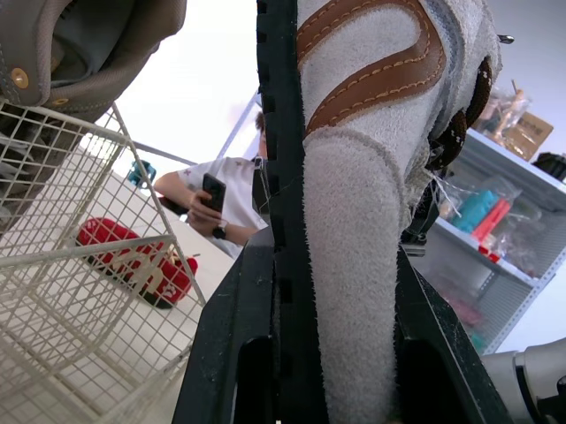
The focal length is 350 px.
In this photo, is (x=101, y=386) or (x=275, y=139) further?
(x=101, y=386)

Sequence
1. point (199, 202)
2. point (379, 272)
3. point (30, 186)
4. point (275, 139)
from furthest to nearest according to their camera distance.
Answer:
point (199, 202), point (30, 186), point (275, 139), point (379, 272)

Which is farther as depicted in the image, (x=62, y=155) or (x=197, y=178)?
(x=197, y=178)

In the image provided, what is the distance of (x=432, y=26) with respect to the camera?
0.076 metres

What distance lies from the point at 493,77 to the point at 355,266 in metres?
0.084

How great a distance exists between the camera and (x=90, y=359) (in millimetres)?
294

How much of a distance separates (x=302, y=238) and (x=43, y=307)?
0.999ft

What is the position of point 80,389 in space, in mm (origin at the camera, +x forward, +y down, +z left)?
(265, 139, 157)

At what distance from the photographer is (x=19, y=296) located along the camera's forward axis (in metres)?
0.280

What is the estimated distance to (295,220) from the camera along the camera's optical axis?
7.0cm

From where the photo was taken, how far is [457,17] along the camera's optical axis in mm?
78

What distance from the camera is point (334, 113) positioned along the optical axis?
0.224 ft

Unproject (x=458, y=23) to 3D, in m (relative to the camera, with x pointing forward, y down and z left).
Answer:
(0.078, -0.042, -0.039)

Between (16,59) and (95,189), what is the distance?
0.407 feet

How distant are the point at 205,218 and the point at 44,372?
2.279 feet

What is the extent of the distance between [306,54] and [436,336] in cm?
6.7

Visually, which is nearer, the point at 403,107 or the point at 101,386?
the point at 403,107

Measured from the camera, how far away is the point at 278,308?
63mm

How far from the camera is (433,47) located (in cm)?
7.4

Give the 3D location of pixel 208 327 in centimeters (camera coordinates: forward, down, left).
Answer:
(6.3, 2.1, 1.4)

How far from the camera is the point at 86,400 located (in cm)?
26.0

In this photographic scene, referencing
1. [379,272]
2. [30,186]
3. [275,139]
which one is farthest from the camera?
[30,186]

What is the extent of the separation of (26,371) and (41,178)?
14.5cm
